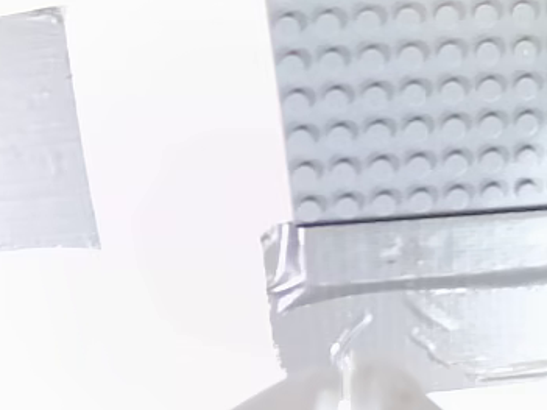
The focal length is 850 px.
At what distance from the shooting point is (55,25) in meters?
0.178

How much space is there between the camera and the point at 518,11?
0.560ft

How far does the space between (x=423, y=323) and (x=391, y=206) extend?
1.29 inches

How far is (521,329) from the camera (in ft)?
0.667

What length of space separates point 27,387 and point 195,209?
7.3 centimetres

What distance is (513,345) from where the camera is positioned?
0.674 feet

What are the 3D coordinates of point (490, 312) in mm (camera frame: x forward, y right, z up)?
(202, 53, -26)

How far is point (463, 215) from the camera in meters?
0.191

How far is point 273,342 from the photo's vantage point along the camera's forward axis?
208 millimetres

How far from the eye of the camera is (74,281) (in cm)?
20.5

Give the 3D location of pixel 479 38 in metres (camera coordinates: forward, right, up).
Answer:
(0.175, 0.044, 0.036)

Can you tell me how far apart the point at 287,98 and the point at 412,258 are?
0.048 metres

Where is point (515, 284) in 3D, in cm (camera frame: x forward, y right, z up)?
(19.8, 5.9, -1.9)

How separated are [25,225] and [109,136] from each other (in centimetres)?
3.2

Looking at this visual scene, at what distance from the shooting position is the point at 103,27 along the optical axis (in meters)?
0.178

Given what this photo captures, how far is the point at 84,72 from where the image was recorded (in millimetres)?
183

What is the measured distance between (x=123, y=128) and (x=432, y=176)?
0.229 ft

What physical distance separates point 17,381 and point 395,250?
10.7 centimetres
